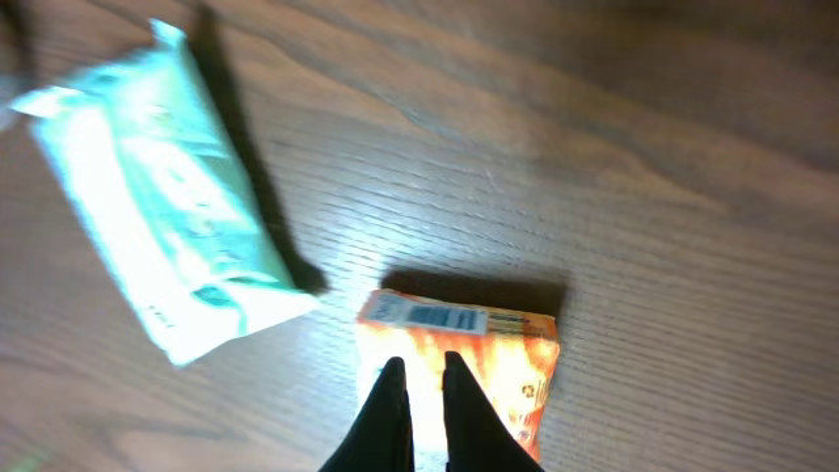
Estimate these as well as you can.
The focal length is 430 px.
**Where would the orange snack packet be in the camera's coordinate system (x right, y up, z backward)? Give x, y, z in centimeters.**
[-0.1, -3.2, -14.9]

**Compute the position of the crinkled white pouch relative to the camera in centimeters. Axis convention: x right, y up, z backward.**
[-10.3, 3.7, -15.0]

